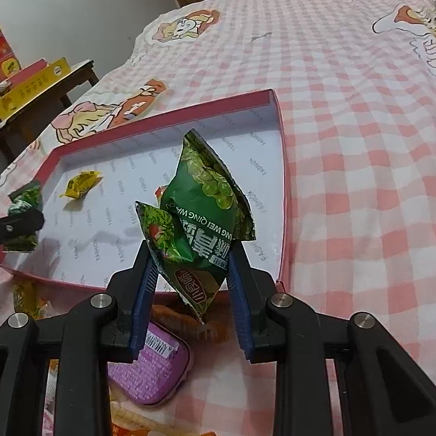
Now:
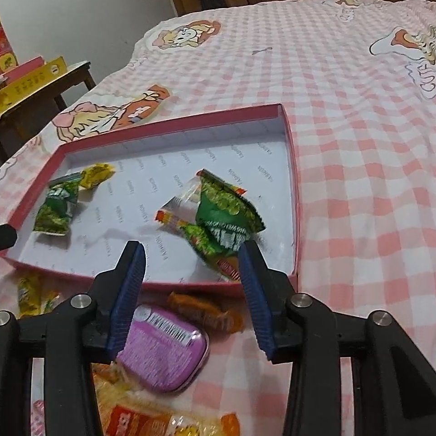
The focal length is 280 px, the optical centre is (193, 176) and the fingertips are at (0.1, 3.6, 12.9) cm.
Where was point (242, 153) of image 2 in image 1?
[233, 145]
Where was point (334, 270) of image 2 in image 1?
[332, 274]
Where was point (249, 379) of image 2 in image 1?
[233, 393]
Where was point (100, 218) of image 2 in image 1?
[90, 221]
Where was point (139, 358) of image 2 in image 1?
[120, 369]
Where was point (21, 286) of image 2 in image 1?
[16, 293]
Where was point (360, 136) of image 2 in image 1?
[362, 120]
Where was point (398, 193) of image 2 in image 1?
[405, 183]
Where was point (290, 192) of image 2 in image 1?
[283, 185]
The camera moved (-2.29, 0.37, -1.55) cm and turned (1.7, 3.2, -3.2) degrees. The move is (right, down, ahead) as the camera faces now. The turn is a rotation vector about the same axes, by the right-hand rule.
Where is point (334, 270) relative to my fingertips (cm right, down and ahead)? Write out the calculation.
In image 1: (332, 274)
Lens distortion: too large to triangulate
Depth by eye ≈ 15.4 cm
Right of the camera ≈ 8.9 cm
Down from the camera ≈ 6.0 cm
Offset = (right, down, depth) - fingertips = (8.9, 6.0, 15.4) - (0.1, 3.6, 12.9) = (8.8, 2.4, 2.5) cm
Is that point where the fingertips would close? no
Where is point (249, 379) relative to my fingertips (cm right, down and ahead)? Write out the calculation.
In image 1: (233, 393)
Lens distortion: too large to triangulate
Depth by eye ≈ 12.3 cm
Right of the camera ≈ 3.1 cm
Down from the camera ≈ 11.3 cm
Offset = (right, down, depth) - fingertips = (3.1, 11.3, 12.3) - (0.1, 3.6, 12.9) = (3.0, 7.7, -0.6) cm
Is that point where the fingertips would close? no
